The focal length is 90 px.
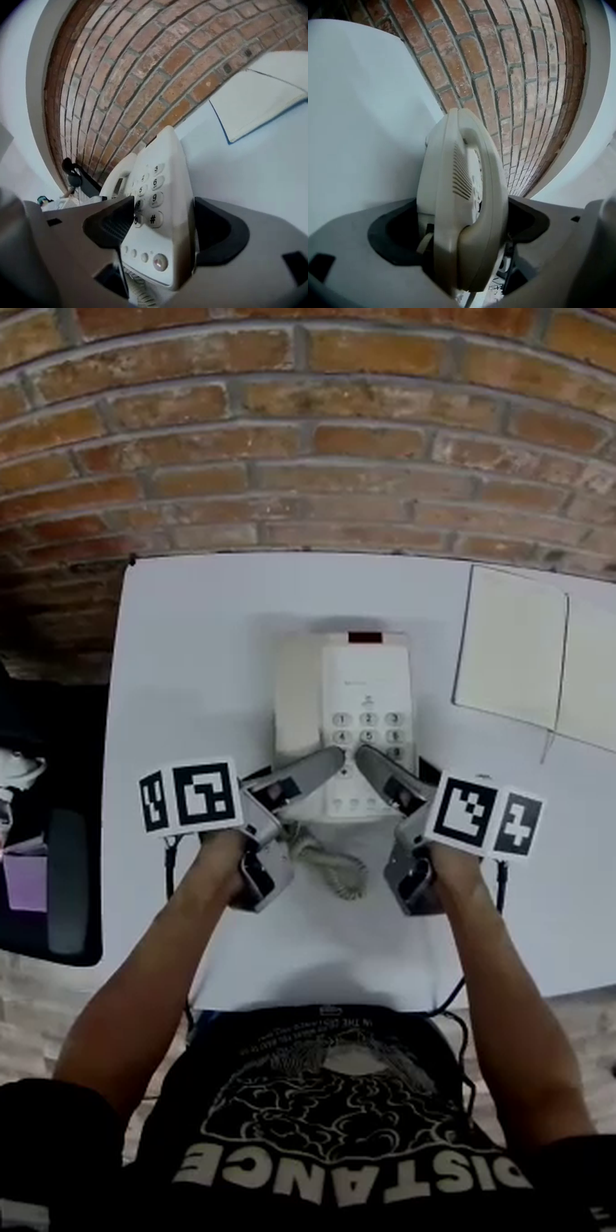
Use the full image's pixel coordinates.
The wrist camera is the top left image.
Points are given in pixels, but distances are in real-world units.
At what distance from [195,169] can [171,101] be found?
23.6 centimetres

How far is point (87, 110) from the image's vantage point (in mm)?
338

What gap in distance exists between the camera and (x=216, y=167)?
0.110 metres

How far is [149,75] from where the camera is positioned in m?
0.229

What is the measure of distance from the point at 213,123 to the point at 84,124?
1.745 feet

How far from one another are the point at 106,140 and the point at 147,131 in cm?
22.5

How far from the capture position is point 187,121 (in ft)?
0.889

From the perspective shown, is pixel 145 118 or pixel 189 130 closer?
pixel 189 130

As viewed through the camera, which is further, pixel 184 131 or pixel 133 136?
pixel 133 136

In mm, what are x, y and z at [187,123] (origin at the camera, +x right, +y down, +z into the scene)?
(106, -96, 264)

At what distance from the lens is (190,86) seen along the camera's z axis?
0.741 feet

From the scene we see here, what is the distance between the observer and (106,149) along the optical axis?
476 millimetres

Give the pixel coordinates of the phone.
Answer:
(174, 243)

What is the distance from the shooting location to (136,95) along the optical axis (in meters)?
0.275

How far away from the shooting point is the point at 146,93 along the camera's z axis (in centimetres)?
26.7

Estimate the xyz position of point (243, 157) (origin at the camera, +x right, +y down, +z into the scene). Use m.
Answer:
(0.110, 0.004, 0.082)

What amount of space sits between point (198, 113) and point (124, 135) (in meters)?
0.305

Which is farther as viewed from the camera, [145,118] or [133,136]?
[133,136]
